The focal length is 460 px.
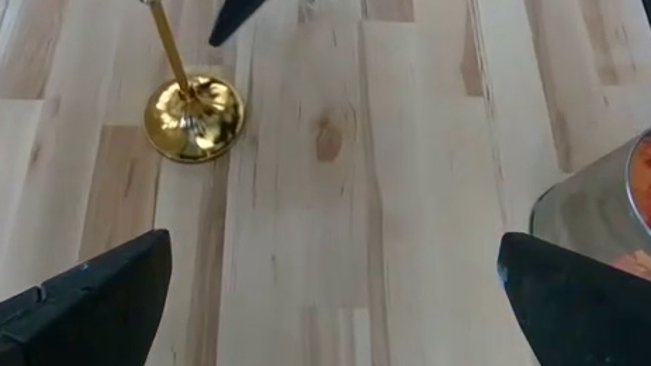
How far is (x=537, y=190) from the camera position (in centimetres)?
31.2

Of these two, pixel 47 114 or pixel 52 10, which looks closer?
pixel 47 114

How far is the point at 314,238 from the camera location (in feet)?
0.942

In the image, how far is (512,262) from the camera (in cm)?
10.5

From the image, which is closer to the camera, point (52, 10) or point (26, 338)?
point (26, 338)

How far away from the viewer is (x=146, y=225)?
0.281 meters

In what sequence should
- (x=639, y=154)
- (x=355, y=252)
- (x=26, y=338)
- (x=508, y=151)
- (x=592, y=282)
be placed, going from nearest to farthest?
(x=26, y=338) < (x=592, y=282) < (x=639, y=154) < (x=355, y=252) < (x=508, y=151)

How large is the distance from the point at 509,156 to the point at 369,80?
0.362 feet

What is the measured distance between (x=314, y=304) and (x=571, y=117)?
226 millimetres

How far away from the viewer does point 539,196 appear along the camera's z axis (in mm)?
310

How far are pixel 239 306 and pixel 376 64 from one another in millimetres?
196

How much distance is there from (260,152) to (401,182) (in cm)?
9.5

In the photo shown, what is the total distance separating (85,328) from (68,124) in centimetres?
27.6

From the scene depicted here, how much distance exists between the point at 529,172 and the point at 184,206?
230 millimetres

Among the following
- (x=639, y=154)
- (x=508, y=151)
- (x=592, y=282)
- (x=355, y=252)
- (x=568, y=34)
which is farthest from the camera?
(x=568, y=34)

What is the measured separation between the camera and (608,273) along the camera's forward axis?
0.085 meters

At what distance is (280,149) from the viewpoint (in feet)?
1.006

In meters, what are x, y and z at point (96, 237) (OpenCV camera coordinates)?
(-0.144, 0.034, 0.275)

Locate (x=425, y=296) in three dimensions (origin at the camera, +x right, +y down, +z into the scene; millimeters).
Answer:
(60, 69, 280)

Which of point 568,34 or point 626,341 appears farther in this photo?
point 568,34

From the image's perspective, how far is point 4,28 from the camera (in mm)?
323

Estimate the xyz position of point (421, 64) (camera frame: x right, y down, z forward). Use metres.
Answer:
(0.070, -0.088, 0.341)

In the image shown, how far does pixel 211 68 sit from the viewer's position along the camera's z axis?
325 millimetres
